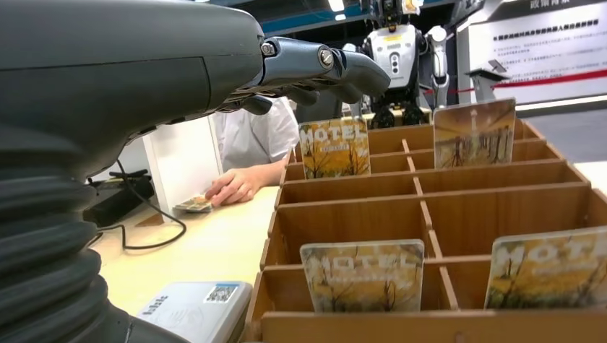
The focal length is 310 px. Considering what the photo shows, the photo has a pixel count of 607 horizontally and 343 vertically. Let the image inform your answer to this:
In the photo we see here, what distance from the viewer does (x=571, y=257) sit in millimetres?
116

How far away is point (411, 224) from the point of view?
20.2 centimetres

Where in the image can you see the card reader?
(199, 310)

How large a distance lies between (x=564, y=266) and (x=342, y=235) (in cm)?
12.0

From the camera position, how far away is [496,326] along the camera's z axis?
0.436ft

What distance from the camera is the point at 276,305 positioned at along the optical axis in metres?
0.181

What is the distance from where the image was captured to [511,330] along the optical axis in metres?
0.132

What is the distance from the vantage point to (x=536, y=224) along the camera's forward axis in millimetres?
188

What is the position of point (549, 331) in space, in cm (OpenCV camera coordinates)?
(10.3, 6.7, 13.0)

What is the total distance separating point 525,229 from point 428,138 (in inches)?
3.77

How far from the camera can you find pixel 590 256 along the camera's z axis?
0.115 m

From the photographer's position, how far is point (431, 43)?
2.275 meters

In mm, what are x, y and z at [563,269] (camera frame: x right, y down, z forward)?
(101, 38, 120)

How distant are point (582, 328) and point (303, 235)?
0.148 metres
